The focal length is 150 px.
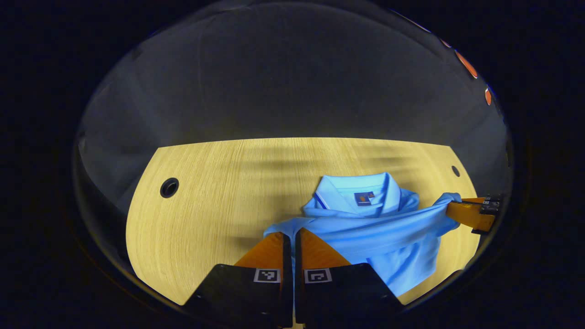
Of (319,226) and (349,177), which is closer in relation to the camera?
(319,226)

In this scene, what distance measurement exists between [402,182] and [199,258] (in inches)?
16.68

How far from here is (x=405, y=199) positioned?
21.8 cm

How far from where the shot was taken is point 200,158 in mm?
285

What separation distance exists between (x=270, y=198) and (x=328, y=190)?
0.097 m

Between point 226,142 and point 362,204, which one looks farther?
point 226,142

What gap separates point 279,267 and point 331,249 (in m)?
0.044

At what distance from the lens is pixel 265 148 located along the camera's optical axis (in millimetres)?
306

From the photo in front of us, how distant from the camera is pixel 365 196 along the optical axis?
0.230 m

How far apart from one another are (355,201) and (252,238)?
0.585 feet

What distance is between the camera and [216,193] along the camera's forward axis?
0.233 metres

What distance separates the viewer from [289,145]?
1.026 feet

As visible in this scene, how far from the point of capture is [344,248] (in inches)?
6.30

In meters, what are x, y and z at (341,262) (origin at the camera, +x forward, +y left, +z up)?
(0.077, -0.033, -0.074)

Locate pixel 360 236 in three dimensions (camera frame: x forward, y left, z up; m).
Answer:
(0.167, -0.094, -0.108)

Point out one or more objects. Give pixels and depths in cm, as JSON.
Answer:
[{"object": "light-blue shirt", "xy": [370, 228], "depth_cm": 17.2}]

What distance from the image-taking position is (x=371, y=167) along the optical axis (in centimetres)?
28.4

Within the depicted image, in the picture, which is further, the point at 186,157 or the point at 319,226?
the point at 186,157
